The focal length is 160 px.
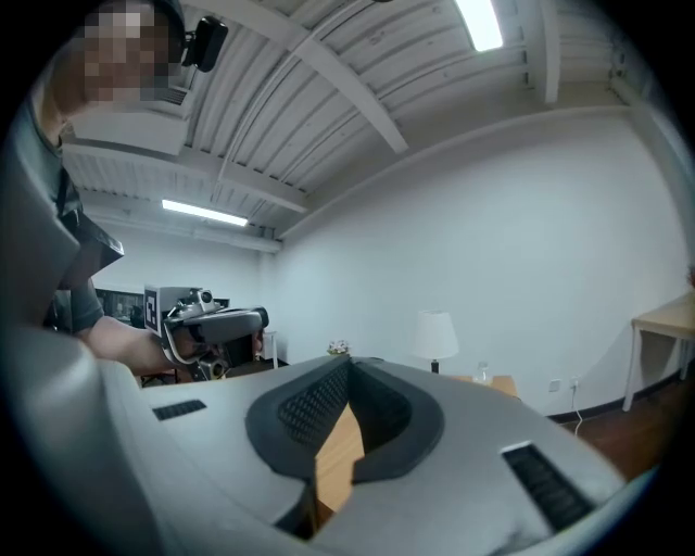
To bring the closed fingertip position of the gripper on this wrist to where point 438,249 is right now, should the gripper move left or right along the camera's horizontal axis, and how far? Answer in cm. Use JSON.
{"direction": "right", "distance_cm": 64.4}

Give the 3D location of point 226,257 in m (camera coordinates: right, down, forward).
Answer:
(-2.148, -0.265, 2.522)

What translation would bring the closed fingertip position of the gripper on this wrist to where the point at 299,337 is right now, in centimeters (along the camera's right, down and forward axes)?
(-65.8, 83.2, 201.6)

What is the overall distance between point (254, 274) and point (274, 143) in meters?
2.320

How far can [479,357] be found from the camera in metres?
0.816

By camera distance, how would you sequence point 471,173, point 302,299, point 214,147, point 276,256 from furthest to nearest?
point 276,256 → point 302,299 → point 214,147 → point 471,173

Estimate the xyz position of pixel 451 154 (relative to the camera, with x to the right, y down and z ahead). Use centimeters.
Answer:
(78.9, -90.0, 96.5)

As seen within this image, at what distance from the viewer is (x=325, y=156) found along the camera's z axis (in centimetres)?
150.0

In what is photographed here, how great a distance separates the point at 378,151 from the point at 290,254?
180.1cm

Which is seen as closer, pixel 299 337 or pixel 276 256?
pixel 299 337

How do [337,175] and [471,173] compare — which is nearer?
[471,173]

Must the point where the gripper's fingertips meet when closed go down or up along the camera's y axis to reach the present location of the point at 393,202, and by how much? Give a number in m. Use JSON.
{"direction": "up", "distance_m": 0.659}

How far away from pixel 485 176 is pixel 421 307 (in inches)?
40.51

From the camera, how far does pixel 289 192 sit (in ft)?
6.019

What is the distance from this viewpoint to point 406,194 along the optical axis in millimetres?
1241

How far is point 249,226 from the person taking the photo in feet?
8.824

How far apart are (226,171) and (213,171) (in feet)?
0.435

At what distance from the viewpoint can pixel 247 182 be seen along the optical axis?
1.439 m

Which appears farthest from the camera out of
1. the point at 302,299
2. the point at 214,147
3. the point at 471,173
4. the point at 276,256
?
the point at 276,256

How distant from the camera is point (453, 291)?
3.219 ft

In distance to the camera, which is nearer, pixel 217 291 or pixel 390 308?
pixel 390 308

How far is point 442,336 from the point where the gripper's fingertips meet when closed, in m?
0.492

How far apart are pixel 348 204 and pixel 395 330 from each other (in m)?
1.327

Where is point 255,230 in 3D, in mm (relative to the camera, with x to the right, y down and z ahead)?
(-1705, -783, 2770)

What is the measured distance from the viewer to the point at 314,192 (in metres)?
1.974

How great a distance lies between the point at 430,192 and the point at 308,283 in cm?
163.9

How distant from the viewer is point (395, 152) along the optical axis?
120.2 centimetres
